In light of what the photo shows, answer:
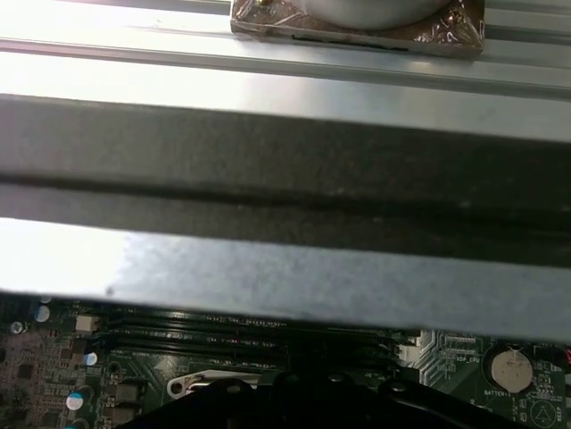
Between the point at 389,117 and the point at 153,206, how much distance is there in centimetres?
21.0

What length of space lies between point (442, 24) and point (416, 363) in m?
0.201

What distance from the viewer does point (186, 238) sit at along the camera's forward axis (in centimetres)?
3.3

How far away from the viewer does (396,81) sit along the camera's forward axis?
8.78 inches

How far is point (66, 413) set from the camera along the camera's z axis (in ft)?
0.552

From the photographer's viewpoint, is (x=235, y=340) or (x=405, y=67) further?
(x=405, y=67)

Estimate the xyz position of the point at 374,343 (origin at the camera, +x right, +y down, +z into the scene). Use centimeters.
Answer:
(4.4, 6.1, 17.2)

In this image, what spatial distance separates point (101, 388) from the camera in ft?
0.558

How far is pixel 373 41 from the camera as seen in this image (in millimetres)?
221

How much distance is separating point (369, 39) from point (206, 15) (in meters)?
0.107

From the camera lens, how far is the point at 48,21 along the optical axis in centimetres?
22.8

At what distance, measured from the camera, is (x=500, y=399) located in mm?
171

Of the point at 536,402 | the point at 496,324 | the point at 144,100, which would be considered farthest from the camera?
the point at 144,100

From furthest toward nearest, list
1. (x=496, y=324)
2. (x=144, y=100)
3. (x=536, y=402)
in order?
(x=144, y=100)
(x=536, y=402)
(x=496, y=324)

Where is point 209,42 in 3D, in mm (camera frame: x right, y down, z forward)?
(-48, -113, 226)

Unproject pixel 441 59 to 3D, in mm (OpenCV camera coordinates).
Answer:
(101, -102, 226)

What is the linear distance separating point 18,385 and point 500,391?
23.5cm

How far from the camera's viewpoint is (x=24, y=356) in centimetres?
17.2

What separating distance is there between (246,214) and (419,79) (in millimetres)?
228

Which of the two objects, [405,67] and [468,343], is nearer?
[468,343]

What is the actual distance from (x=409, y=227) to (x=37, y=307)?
19.7 cm

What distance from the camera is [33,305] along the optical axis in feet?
0.575

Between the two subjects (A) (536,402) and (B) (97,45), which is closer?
(A) (536,402)
